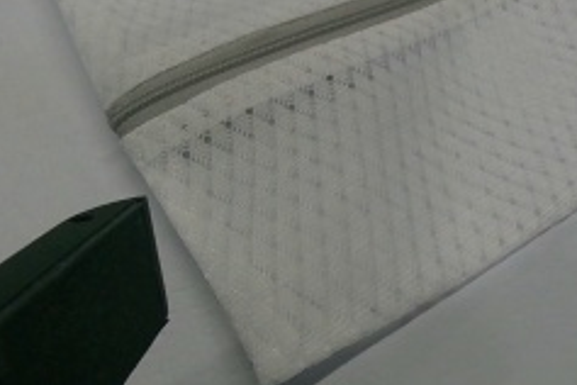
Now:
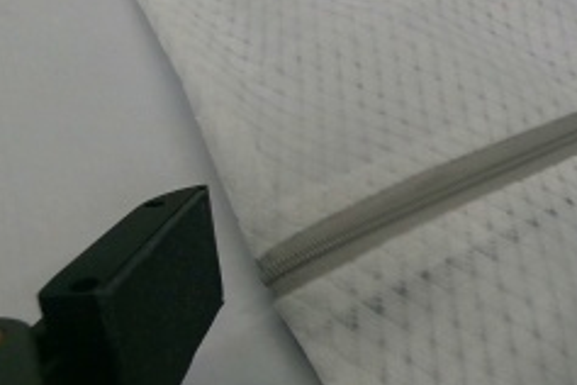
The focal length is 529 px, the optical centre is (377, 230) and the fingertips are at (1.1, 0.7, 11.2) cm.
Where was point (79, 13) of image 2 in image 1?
out of view
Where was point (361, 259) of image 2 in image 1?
[192, 100]
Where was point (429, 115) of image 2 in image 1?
out of view
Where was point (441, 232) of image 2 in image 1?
[265, 76]
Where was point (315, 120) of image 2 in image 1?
[167, 4]
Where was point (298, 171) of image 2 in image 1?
[143, 38]
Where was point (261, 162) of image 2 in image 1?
[112, 32]
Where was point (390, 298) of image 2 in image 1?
[217, 129]
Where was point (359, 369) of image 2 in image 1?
[189, 187]
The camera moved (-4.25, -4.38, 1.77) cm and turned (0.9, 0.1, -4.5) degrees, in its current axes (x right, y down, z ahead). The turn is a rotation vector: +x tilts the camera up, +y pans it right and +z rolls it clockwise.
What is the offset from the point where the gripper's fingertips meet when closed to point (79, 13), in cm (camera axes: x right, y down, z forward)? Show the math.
Same point in image 1: out of view, so can't triangulate
Estimated depth ≈ 17.0 cm
Right of the camera ≈ -9.7 cm
Down from the camera ≈ -7.1 cm
Offset = (right, down, depth) - fingertips = (-9.7, -7.1, 17.0) - (1.1, 0.7, 11.2) = (-10.8, -7.8, 5.8) cm
Between the fingers? no
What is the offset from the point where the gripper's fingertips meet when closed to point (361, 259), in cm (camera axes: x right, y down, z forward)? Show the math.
Same point in image 1: (192, 100)
Lens distortion: small
With the camera's turn undone = (192, 100) rotated by (-0.9, -0.1, 4.5) degrees = (202, 95)
Parallax in y = 95 - 259 = -164 px
Pixels from centre = 95 - 230 = -135 px
Depth = (focal length · move down - pixels from centre · move ahead) / parallax = (529 · (-4.38) - (-135) · 1.77) / (-164) = (-2317.02 - (-238.95)) / (-164) = -2078.07 / (-164) = 12.7 cm
Right of the camera = (x - centre x) · depth / focal length = (361 - 377) · 12.7 / 529 = -0.4 cm
Down from the camera = (y - centre y) · depth / focal length = (259 - 230) · 12.7 / 529 = 0.7 cm
Offset = (right, down, depth) - fingertips = (-0.4, 0.7, 12.7) - (1.1, 0.7, 11.2) = (-1.5, 0.0, 1.5) cm
Between the fingers? maybe
